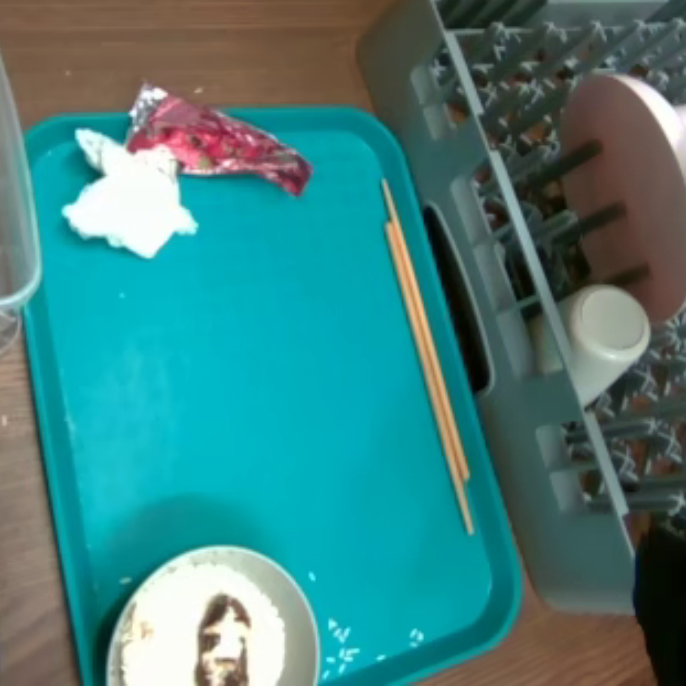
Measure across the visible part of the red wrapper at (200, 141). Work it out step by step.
Real size ~ 13.7 cm
Endpoints: (131, 115), (308, 183)
Size in pixels = sqrt((308 - 131)**2 + (183 - 115)**2) = 190 px
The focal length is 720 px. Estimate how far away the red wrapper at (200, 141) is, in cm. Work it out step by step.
Distance from the camera = focal length * real size / size in pixels = 720 * 13.7 / 190 = 51.9 cm
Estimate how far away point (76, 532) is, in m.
0.425
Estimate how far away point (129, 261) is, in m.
0.488
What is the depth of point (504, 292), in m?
0.515
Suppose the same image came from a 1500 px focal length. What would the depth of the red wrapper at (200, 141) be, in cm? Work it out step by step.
Distance from the camera = focal length * real size / size in pixels = 1500 * 13.7 / 190 = 108.2 cm
